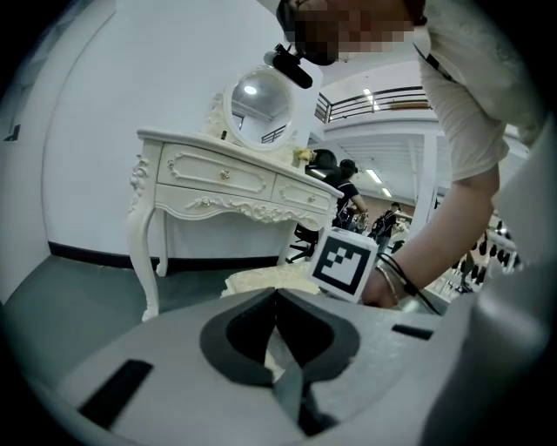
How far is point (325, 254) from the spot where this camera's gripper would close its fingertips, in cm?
5.7

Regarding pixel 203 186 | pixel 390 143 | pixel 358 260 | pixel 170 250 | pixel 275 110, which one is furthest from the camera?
pixel 390 143

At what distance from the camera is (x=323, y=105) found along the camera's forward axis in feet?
9.575

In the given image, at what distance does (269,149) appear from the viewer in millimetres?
828

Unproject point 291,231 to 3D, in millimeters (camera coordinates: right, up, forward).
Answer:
(94, -67, 1091)

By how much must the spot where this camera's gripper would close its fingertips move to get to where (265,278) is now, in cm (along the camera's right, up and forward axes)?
(-4.6, -9.6, 22.9)

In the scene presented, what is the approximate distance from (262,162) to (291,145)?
631mm

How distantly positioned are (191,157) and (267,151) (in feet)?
2.049

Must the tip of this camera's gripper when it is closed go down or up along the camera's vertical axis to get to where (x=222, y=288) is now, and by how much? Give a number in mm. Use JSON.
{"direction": "down", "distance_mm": 382}

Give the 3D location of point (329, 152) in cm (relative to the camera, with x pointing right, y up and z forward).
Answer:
(42.8, 61.1, 101.7)

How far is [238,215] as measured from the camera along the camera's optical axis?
35.58 inches

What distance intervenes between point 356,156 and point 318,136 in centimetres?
162.7

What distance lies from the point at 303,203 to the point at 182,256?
2.786 feet

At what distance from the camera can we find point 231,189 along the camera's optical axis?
419 millimetres

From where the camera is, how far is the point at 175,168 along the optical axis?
0.968 ft

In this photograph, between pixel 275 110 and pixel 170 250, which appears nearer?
pixel 170 250

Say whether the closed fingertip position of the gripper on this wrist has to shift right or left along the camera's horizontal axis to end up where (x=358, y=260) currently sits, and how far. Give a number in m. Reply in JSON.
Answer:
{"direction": "right", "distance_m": 0.075}

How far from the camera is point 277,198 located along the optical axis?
54.1 centimetres

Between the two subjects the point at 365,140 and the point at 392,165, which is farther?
the point at 392,165

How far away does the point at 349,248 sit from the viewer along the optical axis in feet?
0.433

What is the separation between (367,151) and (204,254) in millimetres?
4558

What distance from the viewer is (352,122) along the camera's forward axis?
2.398m

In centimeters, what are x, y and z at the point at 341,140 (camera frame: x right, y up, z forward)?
(160.8, 215.8, 290.9)

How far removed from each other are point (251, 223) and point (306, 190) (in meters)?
0.536

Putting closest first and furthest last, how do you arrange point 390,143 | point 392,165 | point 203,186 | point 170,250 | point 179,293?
1. point 203,186
2. point 179,293
3. point 170,250
4. point 390,143
5. point 392,165

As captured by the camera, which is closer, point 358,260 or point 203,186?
point 358,260

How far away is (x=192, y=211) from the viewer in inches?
14.08
